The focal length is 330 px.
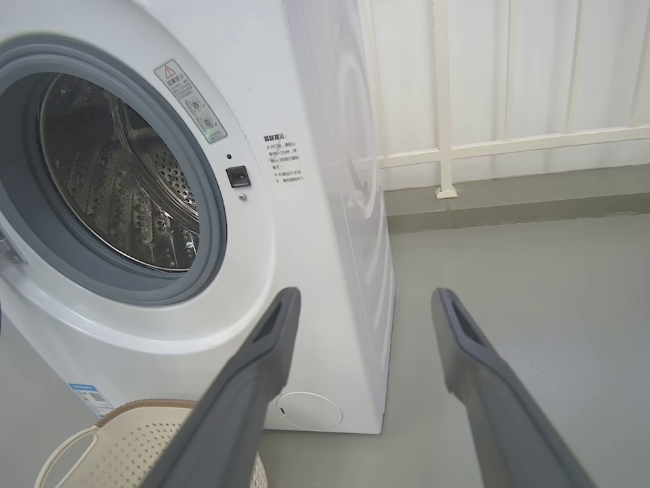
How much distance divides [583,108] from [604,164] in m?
0.23

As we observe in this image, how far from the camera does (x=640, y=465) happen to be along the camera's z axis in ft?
1.25

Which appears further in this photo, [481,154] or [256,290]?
[481,154]

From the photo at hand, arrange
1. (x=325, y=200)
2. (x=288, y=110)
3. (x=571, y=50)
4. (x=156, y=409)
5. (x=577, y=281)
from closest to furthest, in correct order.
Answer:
(x=288, y=110) → (x=325, y=200) → (x=156, y=409) → (x=577, y=281) → (x=571, y=50)

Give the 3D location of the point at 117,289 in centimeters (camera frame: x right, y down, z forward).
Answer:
(-29.3, 6.5, 49.3)

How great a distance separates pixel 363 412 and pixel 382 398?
0.07 m

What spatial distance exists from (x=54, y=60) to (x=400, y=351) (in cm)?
66.7

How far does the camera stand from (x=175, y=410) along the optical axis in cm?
51.6

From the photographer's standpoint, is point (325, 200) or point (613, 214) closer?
point (325, 200)

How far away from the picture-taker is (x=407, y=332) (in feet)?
2.31

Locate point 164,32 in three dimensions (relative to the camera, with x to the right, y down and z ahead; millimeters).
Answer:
(-138, -183, 292)

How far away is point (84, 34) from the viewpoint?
315 millimetres

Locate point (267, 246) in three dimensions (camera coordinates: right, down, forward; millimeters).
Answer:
(-64, 3, 385)

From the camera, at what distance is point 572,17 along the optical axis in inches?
30.48

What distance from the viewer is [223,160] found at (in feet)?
1.15

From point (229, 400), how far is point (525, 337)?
70.0 cm

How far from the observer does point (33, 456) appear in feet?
2.14

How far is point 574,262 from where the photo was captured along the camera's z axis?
2.472 ft

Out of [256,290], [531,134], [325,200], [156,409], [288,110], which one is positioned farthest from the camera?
[531,134]

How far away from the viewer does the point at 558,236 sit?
86.1 centimetres

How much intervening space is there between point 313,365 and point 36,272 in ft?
1.42

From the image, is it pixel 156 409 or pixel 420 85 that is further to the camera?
pixel 420 85

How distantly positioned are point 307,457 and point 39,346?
0.48 meters
